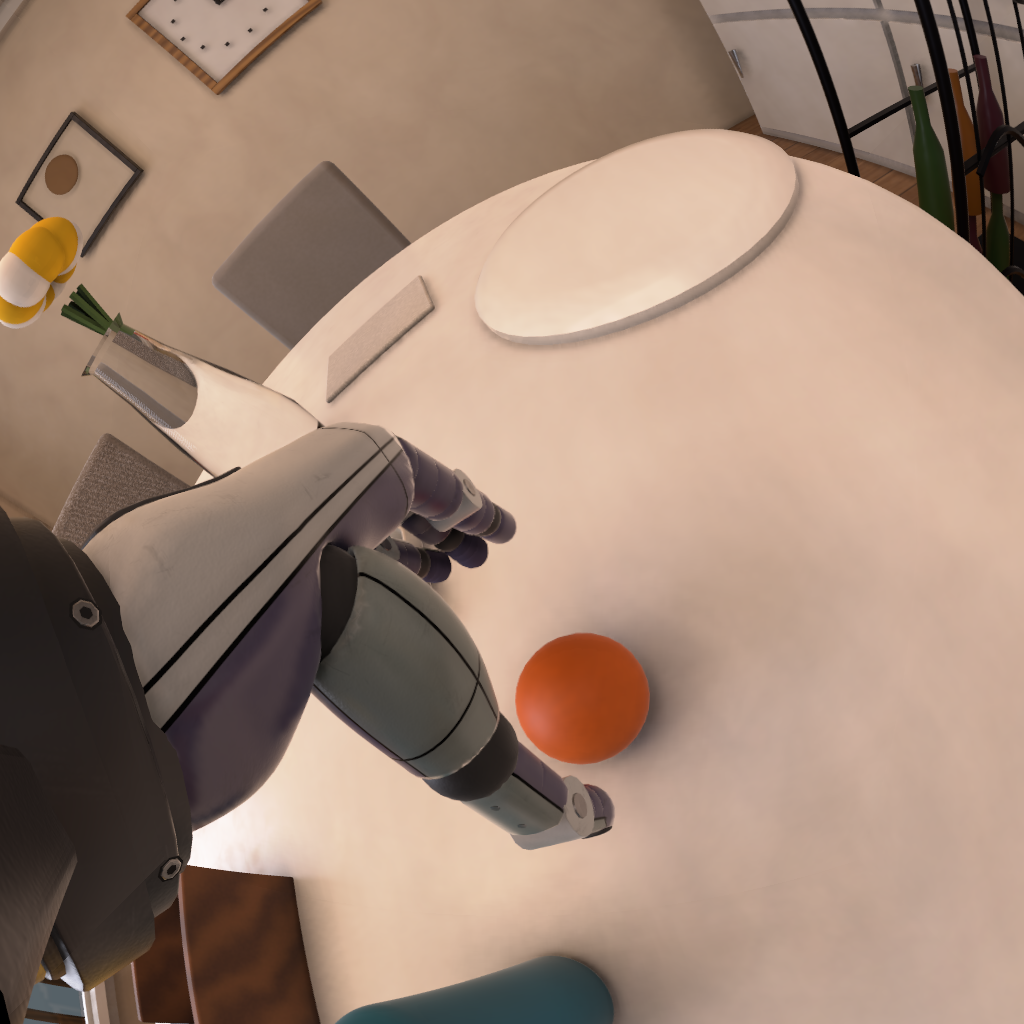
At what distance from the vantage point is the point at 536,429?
1.142ft

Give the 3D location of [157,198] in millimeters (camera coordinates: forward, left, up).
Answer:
(1466, 1441, 1275)

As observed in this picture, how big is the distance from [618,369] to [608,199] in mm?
224

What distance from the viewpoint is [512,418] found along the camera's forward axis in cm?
37.0

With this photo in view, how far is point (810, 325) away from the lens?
254mm

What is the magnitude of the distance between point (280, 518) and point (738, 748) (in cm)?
19.0

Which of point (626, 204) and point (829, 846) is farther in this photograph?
point (626, 204)

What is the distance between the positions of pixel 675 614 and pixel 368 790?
0.210 meters

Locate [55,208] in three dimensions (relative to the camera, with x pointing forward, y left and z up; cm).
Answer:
(126.0, 189.6, 126.1)

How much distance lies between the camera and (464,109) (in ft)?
5.309

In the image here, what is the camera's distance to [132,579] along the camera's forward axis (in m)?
0.050

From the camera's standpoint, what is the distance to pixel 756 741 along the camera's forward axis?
0.578ft

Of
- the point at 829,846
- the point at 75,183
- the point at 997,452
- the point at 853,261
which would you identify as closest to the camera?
the point at 829,846

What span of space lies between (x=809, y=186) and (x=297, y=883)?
646 millimetres

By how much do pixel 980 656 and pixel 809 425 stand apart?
0.140 meters

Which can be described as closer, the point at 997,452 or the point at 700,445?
the point at 997,452

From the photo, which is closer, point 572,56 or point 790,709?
point 790,709

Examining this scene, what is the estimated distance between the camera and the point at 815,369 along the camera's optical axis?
240mm

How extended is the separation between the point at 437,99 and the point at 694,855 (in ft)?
7.492

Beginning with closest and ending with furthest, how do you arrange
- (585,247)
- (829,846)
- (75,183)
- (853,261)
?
(829,846) < (853,261) < (585,247) < (75,183)

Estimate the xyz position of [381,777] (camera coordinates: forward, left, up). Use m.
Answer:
(0.275, 0.079, -0.160)

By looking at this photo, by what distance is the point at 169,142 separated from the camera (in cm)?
133.0

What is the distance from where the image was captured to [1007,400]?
16.2 centimetres
